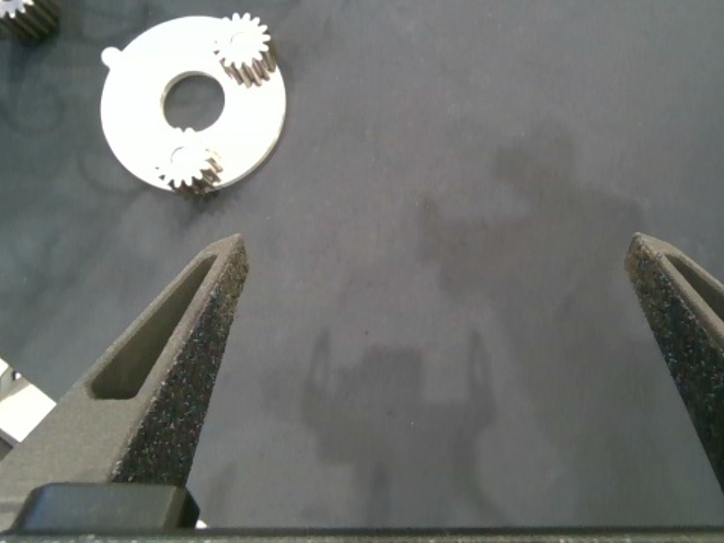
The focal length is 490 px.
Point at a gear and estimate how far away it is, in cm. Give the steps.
Position in the image: (242, 46)
Endpoints: (214, 53), (271, 46)
Size in the image = √((271 - 214)² + (53 - 46)²) = 57 px
Physical size ≈ 4.3 cm
Depth = focal length × physical size / size in the image = 490 × 4.3 / 57 = 37.0 cm
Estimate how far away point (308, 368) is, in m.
0.35
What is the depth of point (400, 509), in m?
0.33
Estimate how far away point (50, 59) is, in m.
0.38
